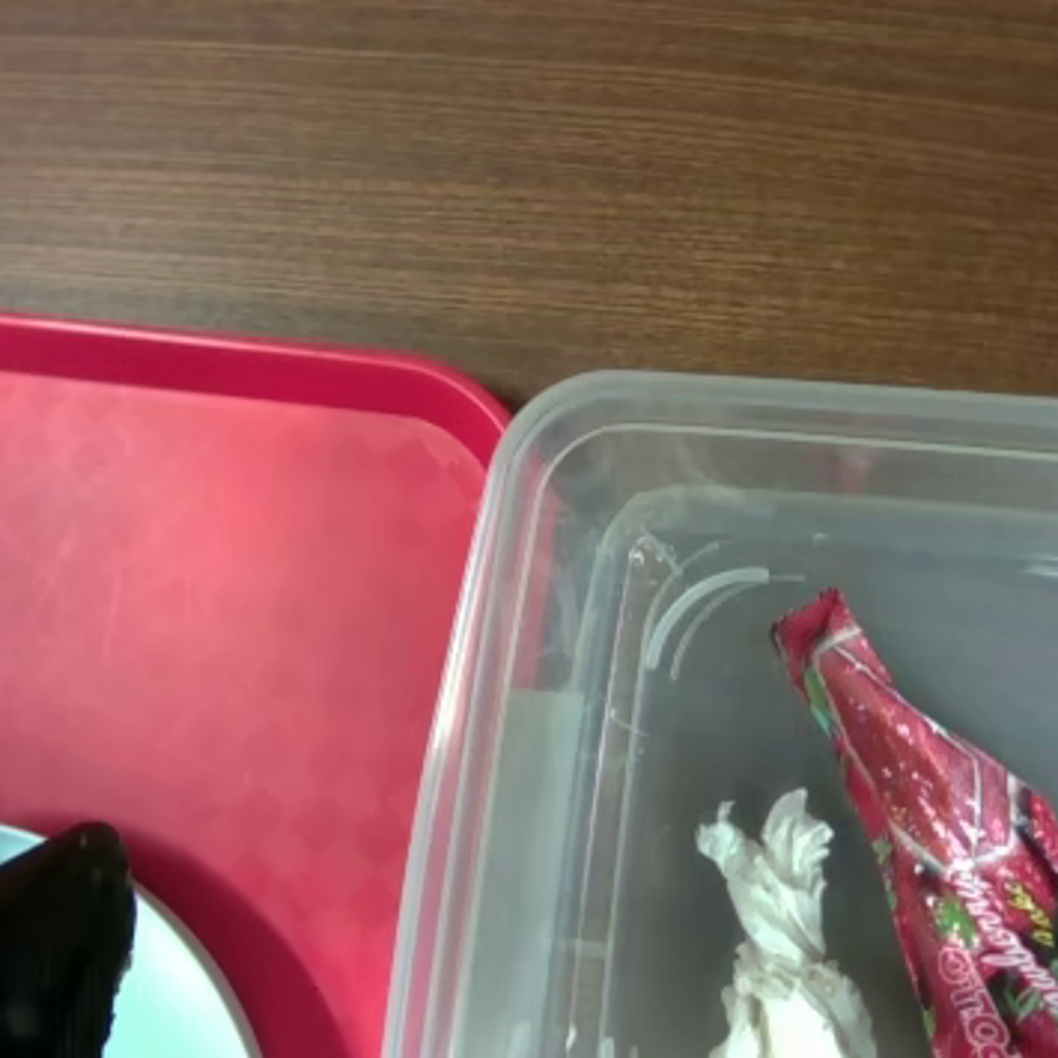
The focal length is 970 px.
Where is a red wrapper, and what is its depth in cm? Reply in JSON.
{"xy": [970, 835], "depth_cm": 21.3}
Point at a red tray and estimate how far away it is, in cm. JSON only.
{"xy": [55, 552], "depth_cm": 27.4}
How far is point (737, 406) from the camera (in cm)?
15.2
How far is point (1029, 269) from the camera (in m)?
0.253
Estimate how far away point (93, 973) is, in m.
0.088
